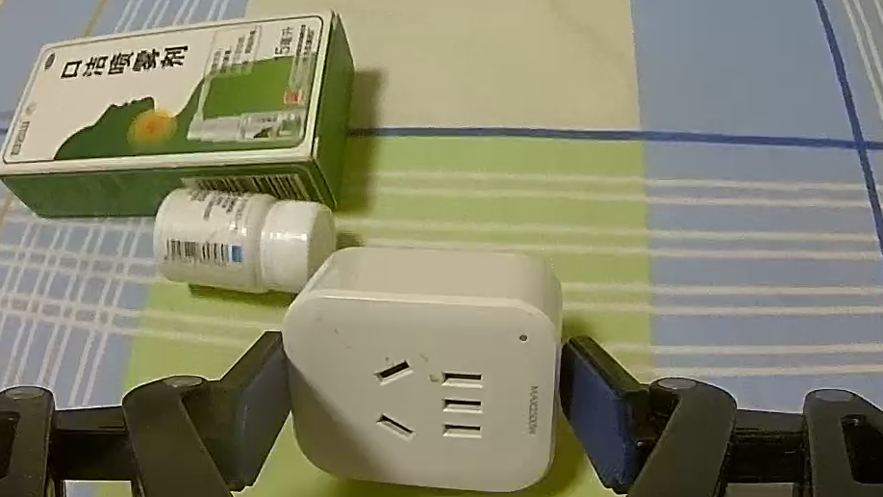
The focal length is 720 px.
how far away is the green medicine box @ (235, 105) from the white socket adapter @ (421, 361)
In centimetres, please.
About 11.2 centimetres apart.
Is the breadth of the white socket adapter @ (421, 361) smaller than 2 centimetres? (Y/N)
N
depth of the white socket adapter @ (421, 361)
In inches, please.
Roughly 4.9 inches from the viewpoint.
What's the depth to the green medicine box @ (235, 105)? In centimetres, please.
Maybe 20.5 centimetres.
